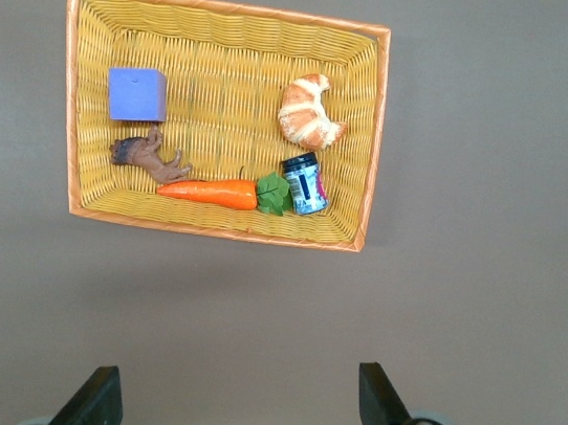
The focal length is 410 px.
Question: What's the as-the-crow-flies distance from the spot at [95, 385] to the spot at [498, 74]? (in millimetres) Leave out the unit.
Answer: 623

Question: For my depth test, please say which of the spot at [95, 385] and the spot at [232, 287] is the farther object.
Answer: spot at [232, 287]

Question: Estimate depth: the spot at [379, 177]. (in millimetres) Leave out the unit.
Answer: 589

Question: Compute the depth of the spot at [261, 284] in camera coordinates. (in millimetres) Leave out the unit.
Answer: 604

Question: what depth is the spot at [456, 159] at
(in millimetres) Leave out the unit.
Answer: 589

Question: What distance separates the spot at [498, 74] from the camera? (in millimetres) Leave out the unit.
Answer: 574

